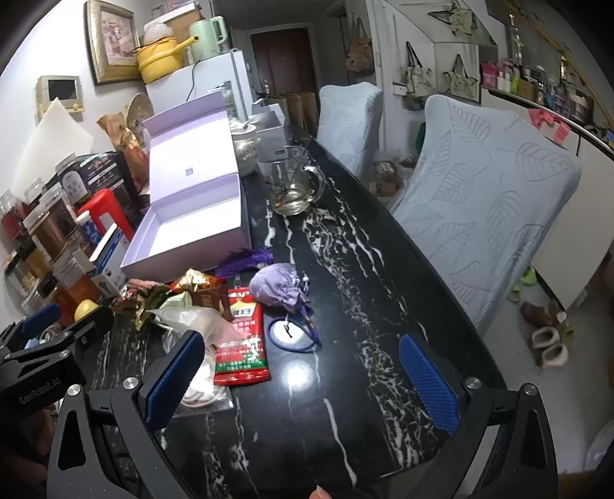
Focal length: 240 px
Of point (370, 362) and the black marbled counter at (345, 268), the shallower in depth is point (370, 362).
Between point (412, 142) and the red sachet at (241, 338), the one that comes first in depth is the red sachet at (241, 338).
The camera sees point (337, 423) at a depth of 17.8 cm.
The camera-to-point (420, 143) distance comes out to 173.6 cm.
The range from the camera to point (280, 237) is 38.4 cm.
